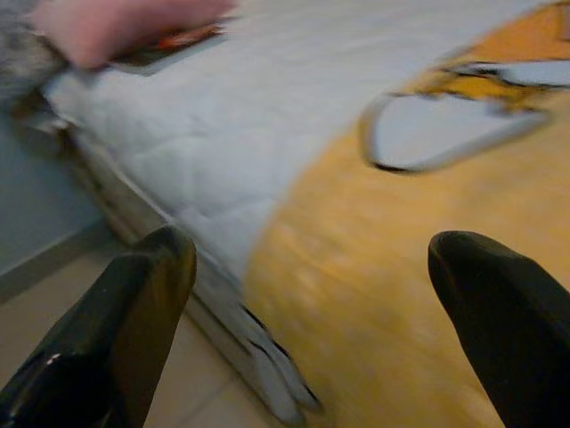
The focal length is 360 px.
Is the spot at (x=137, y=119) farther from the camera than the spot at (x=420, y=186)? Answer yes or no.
yes
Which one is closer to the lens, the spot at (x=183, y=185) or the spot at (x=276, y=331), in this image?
the spot at (x=276, y=331)
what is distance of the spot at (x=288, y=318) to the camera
approx. 238 millimeters
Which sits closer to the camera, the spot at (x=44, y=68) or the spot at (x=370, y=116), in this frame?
the spot at (x=370, y=116)
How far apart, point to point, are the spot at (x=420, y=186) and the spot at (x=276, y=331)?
approx. 136 millimeters
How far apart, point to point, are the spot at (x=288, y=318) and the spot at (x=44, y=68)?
approx. 909 millimeters
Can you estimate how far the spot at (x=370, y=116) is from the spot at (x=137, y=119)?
approx. 365 millimeters
